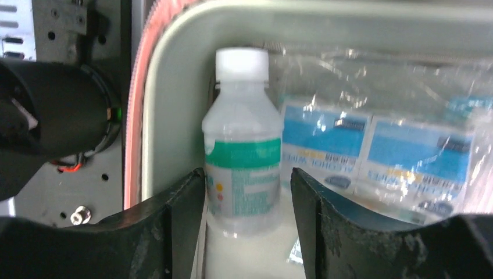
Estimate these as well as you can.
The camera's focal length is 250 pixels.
**Is the closest approach of the TCP's axis to the bottle at (242, 123) within 1.9 in?**
yes

**Please estimate how far the bottle at (242, 123) lies ahead of the gripper tips along its pointing axis.**
0.2 in

